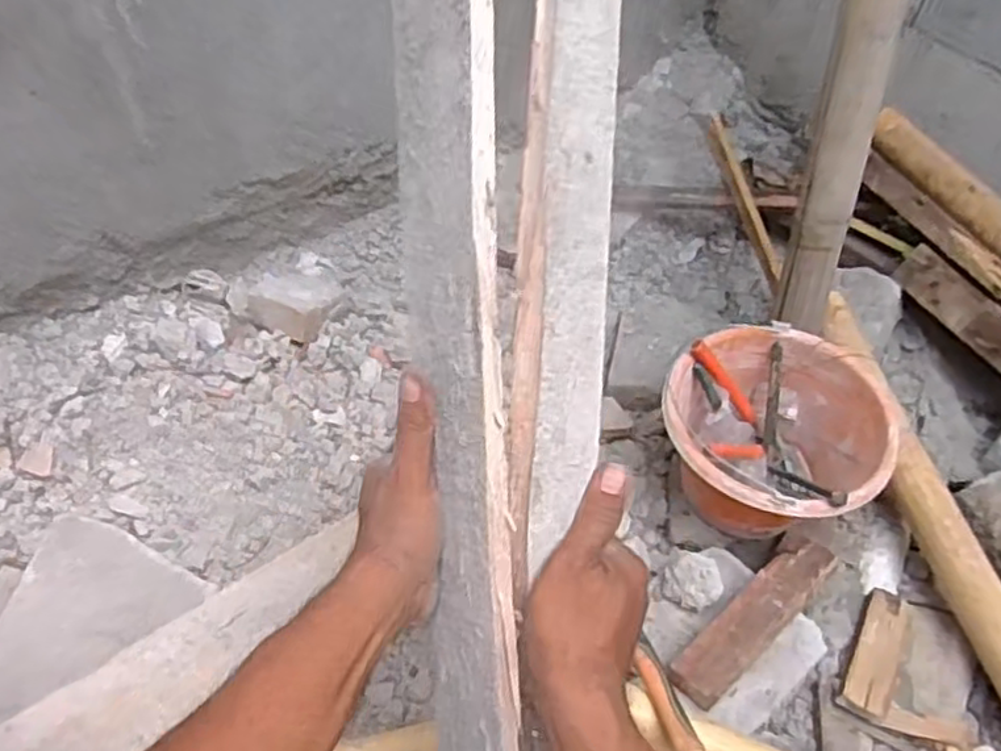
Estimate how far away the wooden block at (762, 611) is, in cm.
91.9
